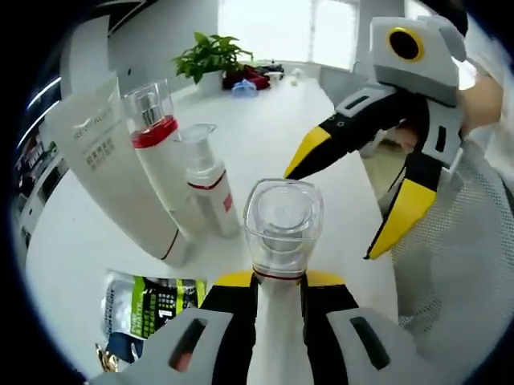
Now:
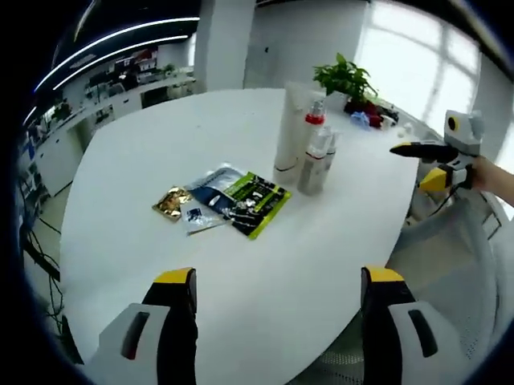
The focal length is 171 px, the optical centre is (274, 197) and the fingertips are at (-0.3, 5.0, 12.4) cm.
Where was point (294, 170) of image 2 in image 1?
[184, 233]
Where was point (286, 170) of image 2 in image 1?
[170, 248]
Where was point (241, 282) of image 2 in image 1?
out of view
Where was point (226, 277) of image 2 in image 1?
out of view
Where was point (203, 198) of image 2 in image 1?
[123, 353]
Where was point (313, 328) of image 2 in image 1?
out of view
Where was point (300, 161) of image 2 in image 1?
[187, 206]
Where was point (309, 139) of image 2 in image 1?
[175, 164]
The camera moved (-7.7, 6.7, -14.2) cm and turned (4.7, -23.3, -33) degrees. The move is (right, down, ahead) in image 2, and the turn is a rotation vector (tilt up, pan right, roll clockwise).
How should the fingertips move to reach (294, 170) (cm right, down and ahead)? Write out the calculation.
Same point in image 1: (184, 233)
Lens distortion: too large to triangulate
Depth ~ 31.4 cm
Right of the camera ~ 3.8 cm
Down from the camera ~ -5.1 cm
From the fingertips = (right, down, depth) - fingertips = (3.8, -5.1, 31.4) - (-0.3, 5.0, 12.4) = (4.1, -10.1, 19.0) cm
Between the fingers? no
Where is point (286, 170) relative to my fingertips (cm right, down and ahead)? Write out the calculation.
Same point in image 1: (170, 248)
Lens distortion: too large to triangulate
Depth ~ 30.7 cm
Right of the camera ~ 2.2 cm
Down from the camera ~ -5.0 cm
From the fingertips = (right, down, depth) - fingertips = (2.2, -5.0, 30.7) - (-0.3, 5.0, 12.4) = (2.5, -10.0, 18.3) cm
Between the fingers? no
